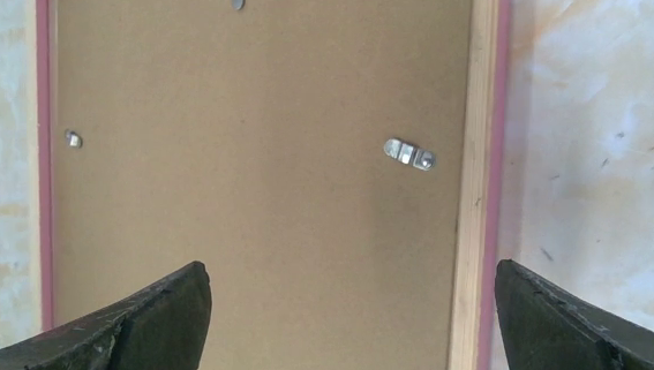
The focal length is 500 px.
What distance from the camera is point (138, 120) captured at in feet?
1.107

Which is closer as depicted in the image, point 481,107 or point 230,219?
point 481,107

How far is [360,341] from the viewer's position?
0.827ft

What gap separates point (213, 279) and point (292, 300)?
5.9 centimetres

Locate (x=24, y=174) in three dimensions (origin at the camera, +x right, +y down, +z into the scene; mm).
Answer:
(-241, -8, 417)

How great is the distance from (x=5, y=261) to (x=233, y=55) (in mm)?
297

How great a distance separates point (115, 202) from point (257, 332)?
0.143 m

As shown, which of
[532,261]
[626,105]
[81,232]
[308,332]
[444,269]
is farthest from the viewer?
[81,232]

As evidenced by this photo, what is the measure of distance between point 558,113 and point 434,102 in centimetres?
5.5

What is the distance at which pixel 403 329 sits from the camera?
0.783 feet

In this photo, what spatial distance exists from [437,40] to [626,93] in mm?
83

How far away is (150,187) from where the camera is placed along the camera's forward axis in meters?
0.334

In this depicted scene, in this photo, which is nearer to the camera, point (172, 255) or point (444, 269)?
point (444, 269)

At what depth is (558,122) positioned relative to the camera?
199 millimetres

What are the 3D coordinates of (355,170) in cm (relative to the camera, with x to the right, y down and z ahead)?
(1.5, -0.7, 25.1)

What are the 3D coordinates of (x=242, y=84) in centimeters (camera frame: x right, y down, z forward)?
(-4.7, -5.7, 28.9)

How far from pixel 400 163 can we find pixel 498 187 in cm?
4.8

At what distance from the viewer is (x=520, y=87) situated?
0.678 ft

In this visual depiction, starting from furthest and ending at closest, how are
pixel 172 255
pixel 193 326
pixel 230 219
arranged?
1. pixel 172 255
2. pixel 230 219
3. pixel 193 326

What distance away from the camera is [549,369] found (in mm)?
101

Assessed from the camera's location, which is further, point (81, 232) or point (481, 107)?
point (81, 232)

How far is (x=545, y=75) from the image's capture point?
0.660ft

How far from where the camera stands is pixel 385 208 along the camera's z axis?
24.2 centimetres
